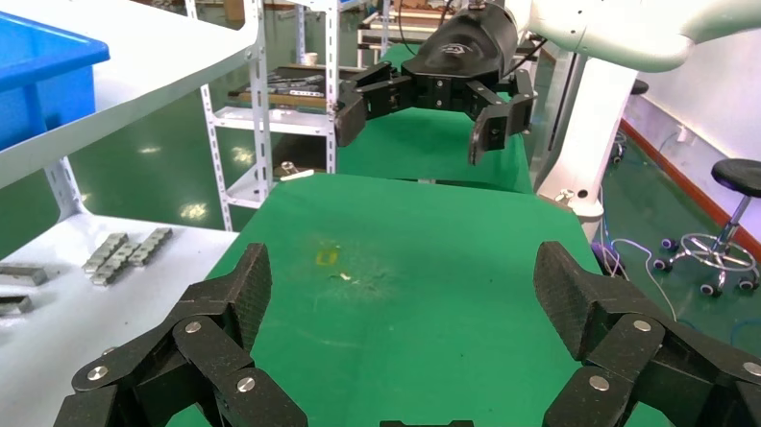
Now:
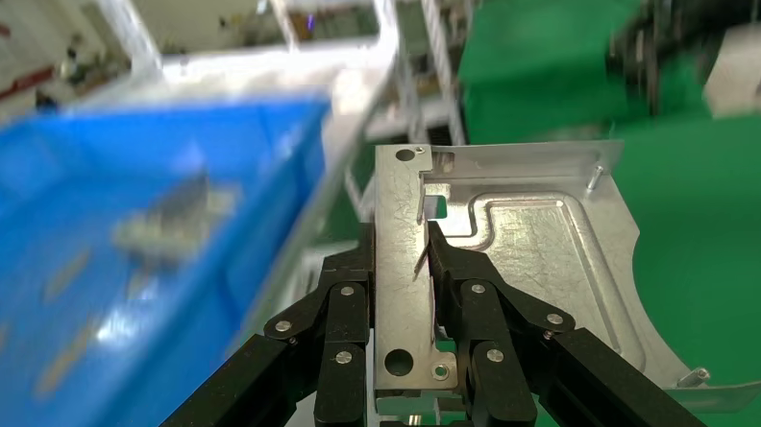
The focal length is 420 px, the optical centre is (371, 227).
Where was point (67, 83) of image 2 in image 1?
out of view
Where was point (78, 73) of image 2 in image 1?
out of view
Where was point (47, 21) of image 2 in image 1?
out of view
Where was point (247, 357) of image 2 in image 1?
on the gripper
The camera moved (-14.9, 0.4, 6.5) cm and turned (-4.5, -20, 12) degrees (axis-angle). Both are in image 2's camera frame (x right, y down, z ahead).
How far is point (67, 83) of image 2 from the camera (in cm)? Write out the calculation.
Match in image 1: out of view, so can't triangulate
Depth ≈ 370.5 cm
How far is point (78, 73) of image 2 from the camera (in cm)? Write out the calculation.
Match in image 1: out of view, so can't triangulate
Depth ≈ 371.2 cm
